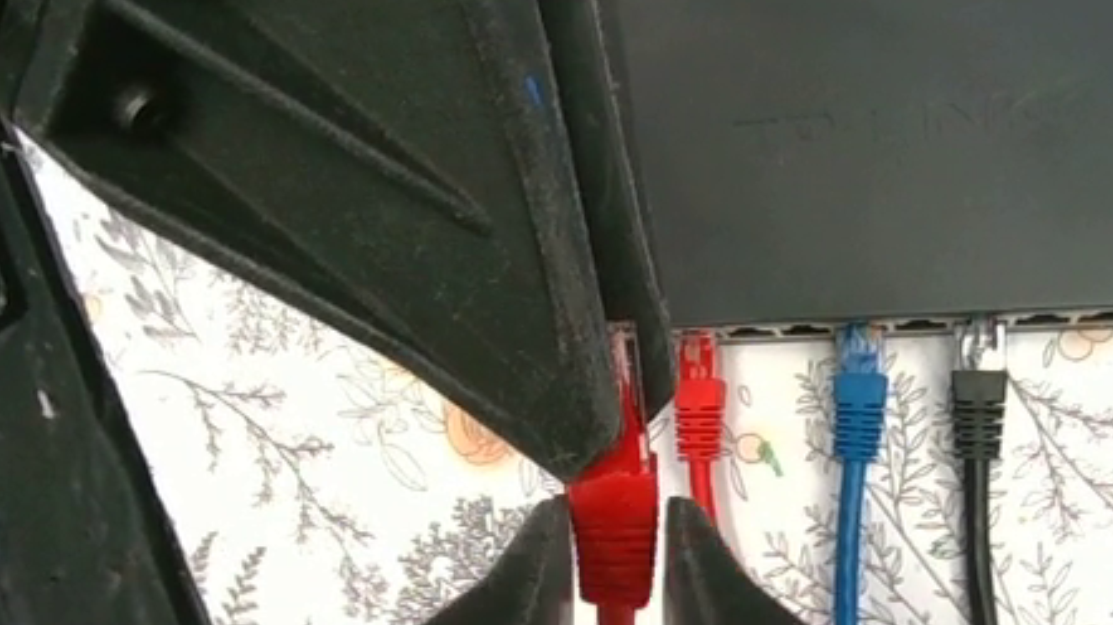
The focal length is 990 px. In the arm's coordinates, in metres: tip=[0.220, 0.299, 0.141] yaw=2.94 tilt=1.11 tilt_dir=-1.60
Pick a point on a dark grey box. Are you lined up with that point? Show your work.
Dark grey box: pixel (917, 134)
Where the gripper would land if it went straight down: (621, 524)
Gap right in the image ≈ 0.044 m
Gap up in the image ≈ 0.104 m
Image right, in the arm's axes = (cos(yaw), sin(yaw)) = (cos(2.94), sin(2.94)) = (-0.980, 0.200)
Image up, in the arm's axes = (-sin(yaw), cos(yaw)) = (-0.200, -0.980)
Move = gap right × image right + gap up × image up = 0.044 × (-0.980, 0.200) + 0.104 × (-0.200, -0.980) = (-0.064, -0.093) m
Target = tip + move = (0.220, 0.299) + (-0.064, -0.093) = (0.156, 0.206) m
Length of the move = √((-0.064)² + (-0.093)²) = 0.113 m
Lined up (within 0.02 m)? 0.113 ≥ 0.02, so no
